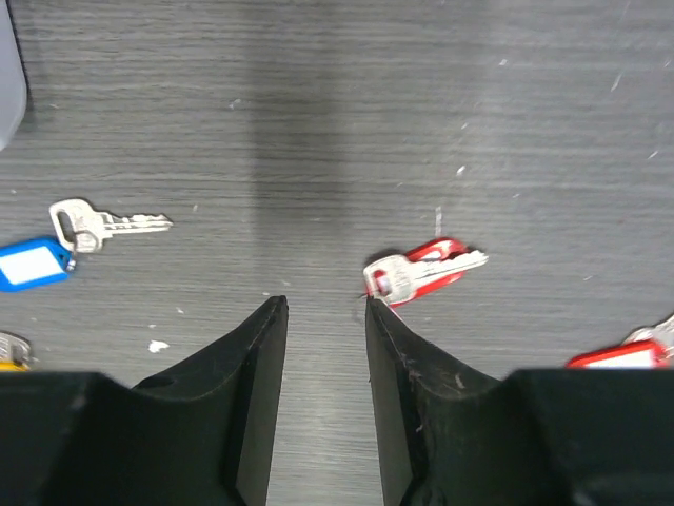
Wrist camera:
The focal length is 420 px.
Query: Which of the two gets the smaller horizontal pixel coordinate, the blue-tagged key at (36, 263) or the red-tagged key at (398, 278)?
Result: The blue-tagged key.
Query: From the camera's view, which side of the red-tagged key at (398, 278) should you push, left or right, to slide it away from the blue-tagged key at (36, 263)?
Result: Left.
